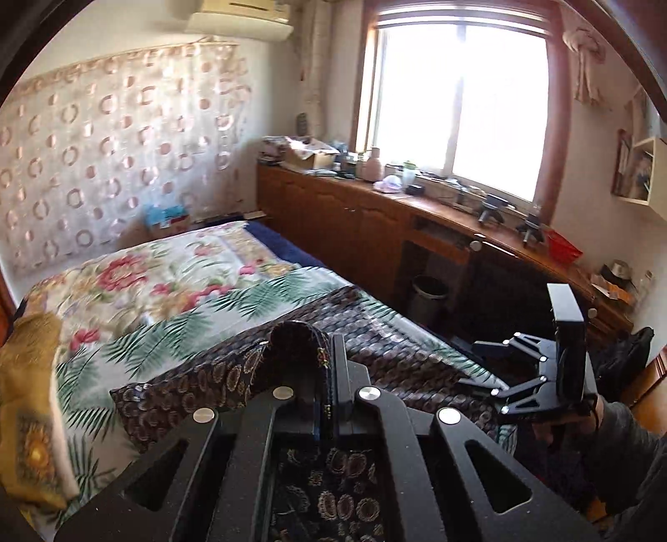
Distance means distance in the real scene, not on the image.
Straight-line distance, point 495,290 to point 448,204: 87.0 cm.
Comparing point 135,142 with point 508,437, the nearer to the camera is point 508,437.
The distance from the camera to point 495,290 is 65.2 cm.
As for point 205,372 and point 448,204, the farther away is point 448,204.
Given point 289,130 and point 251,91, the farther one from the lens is point 289,130.
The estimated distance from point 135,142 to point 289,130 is 133.1 cm.
